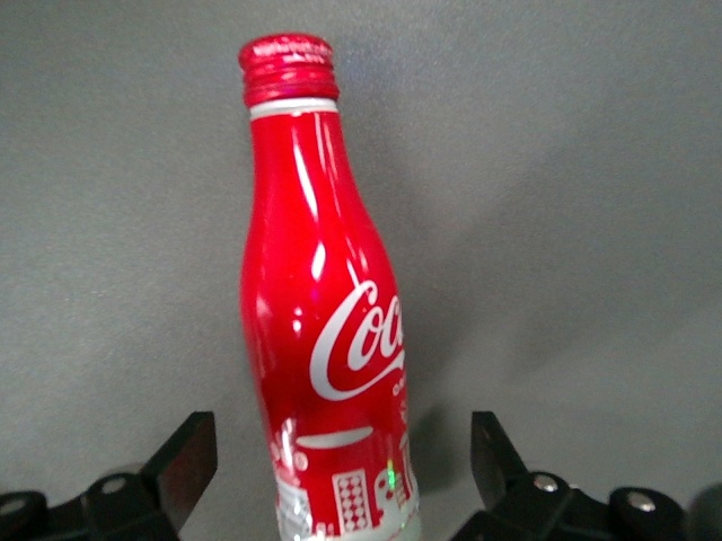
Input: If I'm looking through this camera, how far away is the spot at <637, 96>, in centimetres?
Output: roughly 16 cm
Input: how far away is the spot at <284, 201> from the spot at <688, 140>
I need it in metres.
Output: roughly 0.16 m
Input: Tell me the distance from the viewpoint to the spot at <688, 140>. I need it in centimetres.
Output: roughly 17 cm
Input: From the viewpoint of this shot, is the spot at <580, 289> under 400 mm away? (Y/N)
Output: Y
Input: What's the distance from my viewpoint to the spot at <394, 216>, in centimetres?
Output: roughly 17 cm
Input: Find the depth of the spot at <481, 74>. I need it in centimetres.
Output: roughly 16 cm
